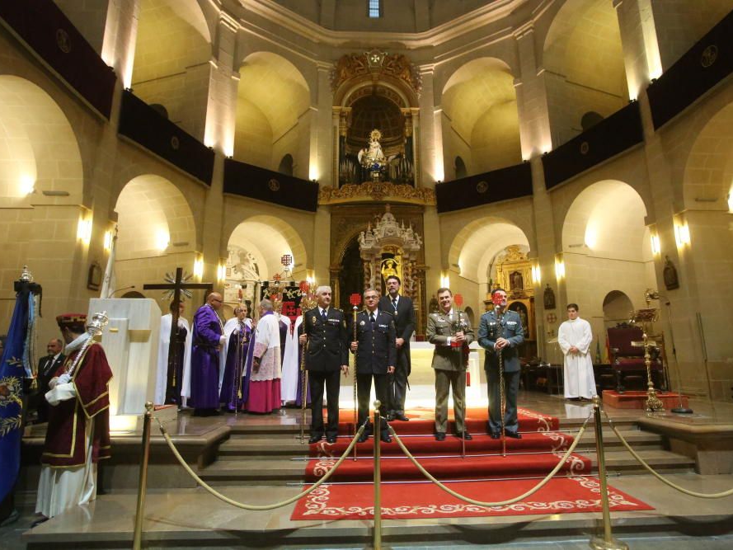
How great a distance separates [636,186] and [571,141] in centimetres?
251

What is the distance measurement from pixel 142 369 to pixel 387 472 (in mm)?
2882

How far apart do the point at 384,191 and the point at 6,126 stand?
9.79 m

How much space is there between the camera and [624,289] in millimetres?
13635

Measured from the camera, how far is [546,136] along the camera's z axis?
1367 cm

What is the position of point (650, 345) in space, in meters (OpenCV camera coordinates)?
(4.69, 1.16, 6.98)

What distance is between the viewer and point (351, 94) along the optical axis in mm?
16376

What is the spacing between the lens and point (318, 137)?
15.7 m

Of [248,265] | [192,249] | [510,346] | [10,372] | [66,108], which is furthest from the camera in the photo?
[248,265]

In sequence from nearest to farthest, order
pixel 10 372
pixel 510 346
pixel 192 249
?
pixel 10 372 < pixel 510 346 < pixel 192 249

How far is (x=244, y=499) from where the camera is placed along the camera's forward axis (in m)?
3.92

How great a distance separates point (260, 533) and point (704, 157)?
35.8 ft

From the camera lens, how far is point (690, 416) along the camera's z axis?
5.61m

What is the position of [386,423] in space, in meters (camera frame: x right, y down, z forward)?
(0.20, 1.49, 4.32)

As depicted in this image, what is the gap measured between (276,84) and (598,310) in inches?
557

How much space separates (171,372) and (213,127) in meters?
9.23

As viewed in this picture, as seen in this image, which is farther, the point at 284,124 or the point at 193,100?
the point at 284,124

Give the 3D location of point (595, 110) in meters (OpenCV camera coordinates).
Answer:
(8.11, -5.82, 15.03)

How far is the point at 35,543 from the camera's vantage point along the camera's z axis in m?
3.21

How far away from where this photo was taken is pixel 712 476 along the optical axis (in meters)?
4.37

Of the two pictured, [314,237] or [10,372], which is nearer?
[10,372]

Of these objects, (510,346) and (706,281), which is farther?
(706,281)

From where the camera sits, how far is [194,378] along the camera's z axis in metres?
6.24
